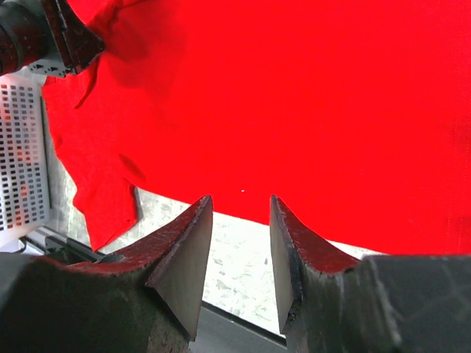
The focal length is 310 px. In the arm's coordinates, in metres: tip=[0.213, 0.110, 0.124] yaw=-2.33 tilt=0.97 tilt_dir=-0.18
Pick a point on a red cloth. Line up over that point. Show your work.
Red cloth: at (336, 97)
Spot straight below the gripper: (337, 175)
Offset right in the picture ≈ -0.002 m
Offset up in the picture ≈ 0.060 m
Picture right, in the arm's axes = (cos(yaw), sin(yaw)) = (cos(-2.33), sin(-2.33)) = (-0.688, -0.725)
Picture up, in the arm's axes = (-sin(yaw), cos(yaw)) = (0.725, -0.688)
Move = offset right · picture right + offset up · picture up = -0.002 · (-0.688, -0.725) + 0.060 · (0.725, -0.688) = (0.045, -0.040) m
New position = tip + move = (0.213, 0.110) + (0.045, -0.040) = (0.258, 0.070) m
Length of the move = √(0.045² + (-0.040)²) = 0.060 m
Lined up before the move (within 0.02 m)? 0.060 ≥ 0.02, so no
